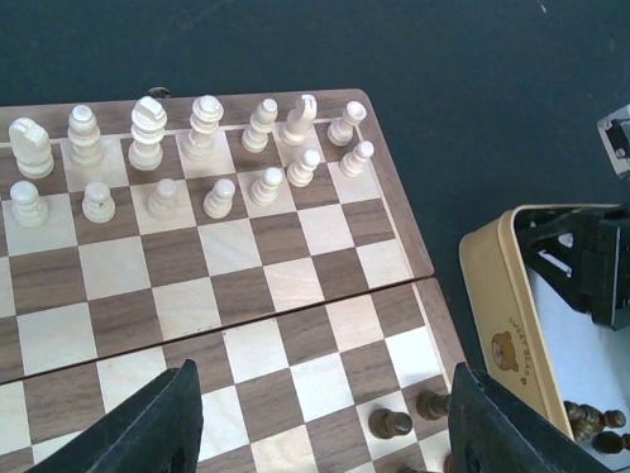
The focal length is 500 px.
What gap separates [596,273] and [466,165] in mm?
145

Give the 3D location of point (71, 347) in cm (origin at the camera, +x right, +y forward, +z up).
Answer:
(-11.5, 23.6, -5.2)

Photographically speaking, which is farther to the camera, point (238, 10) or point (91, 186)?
point (238, 10)

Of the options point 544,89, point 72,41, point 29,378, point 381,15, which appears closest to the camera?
point 29,378

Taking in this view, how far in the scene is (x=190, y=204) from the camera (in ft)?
0.925

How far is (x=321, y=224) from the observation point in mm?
306

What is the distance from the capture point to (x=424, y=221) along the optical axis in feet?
1.204

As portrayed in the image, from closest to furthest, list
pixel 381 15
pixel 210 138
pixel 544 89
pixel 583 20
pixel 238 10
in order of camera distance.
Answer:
pixel 210 138, pixel 238 10, pixel 381 15, pixel 544 89, pixel 583 20

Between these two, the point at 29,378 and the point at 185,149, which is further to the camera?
the point at 185,149

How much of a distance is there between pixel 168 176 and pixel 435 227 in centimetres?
19.5

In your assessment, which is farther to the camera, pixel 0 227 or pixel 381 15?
pixel 381 15

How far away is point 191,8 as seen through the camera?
1.185 feet

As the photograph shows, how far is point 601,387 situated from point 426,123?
243 mm

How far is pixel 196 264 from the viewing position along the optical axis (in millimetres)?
271

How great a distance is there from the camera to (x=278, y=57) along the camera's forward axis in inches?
14.69

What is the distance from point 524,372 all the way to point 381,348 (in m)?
0.097

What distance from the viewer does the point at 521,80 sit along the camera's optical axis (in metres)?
0.469

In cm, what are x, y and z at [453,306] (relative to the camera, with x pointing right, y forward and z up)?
(9.8, 35.0, -4.9)

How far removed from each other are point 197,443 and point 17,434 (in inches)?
6.63

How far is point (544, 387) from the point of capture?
0.294 metres

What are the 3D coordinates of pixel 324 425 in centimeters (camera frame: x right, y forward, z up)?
(0.5, 26.5, -10.0)

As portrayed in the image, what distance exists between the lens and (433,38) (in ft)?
1.457

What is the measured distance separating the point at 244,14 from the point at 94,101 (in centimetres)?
13.8
